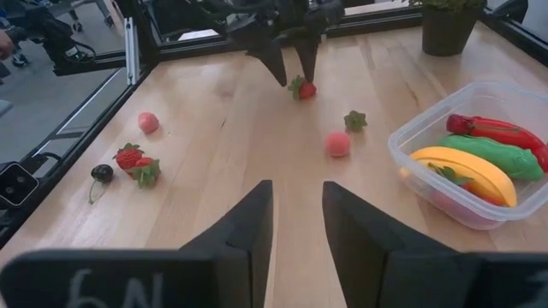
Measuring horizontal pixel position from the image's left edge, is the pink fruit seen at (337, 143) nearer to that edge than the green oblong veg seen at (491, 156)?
yes

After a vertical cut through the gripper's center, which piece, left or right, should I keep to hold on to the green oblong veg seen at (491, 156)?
right

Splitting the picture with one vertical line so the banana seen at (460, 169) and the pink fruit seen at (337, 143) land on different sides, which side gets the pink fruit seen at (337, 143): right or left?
left

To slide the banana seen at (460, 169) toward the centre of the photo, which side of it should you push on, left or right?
right

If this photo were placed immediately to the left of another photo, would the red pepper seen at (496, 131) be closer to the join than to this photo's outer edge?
yes

